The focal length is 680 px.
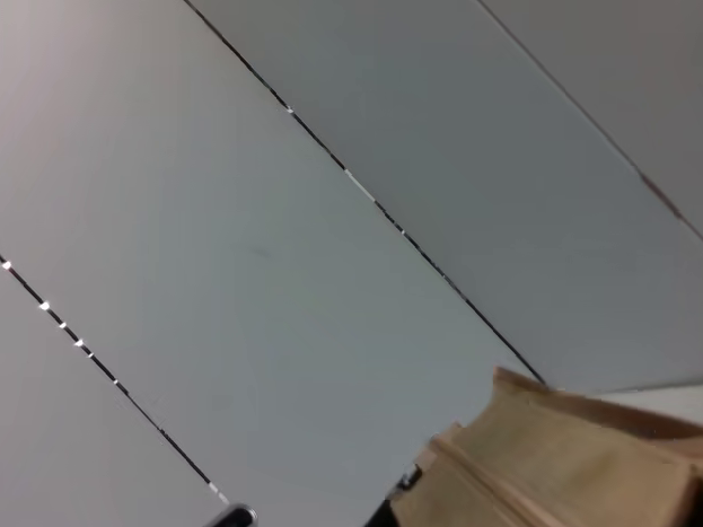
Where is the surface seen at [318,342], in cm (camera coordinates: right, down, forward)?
(-4.3, 10.3, 89.1)

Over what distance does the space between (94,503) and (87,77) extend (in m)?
0.532

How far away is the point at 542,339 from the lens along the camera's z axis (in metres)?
0.876

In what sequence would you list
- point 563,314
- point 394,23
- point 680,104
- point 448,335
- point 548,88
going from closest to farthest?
1. point 680,104
2. point 548,88
3. point 394,23
4. point 563,314
5. point 448,335

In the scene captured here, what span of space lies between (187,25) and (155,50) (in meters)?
0.059

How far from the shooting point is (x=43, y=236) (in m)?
0.847

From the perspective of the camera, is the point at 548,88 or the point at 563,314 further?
the point at 563,314

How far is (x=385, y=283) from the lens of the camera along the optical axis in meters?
0.927

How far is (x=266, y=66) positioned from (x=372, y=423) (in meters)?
0.498

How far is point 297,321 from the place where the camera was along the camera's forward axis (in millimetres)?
891

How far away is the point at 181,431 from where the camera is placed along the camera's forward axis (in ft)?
2.730

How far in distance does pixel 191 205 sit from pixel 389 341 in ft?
1.038

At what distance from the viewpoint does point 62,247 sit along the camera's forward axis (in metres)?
0.850

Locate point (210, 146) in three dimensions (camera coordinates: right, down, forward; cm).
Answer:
(-18.8, -15.7, 91.7)

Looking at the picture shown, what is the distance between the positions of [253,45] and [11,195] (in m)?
0.360

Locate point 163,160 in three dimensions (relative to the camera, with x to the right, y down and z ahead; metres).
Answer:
(-0.246, -0.134, 0.900)

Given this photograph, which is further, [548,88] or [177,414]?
[177,414]

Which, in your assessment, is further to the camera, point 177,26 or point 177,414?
point 177,26

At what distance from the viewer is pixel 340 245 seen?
925 millimetres

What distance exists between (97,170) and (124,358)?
0.792 ft

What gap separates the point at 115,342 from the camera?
2.751 feet

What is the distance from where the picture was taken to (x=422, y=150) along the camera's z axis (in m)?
0.806

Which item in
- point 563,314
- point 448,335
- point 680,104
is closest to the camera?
point 680,104
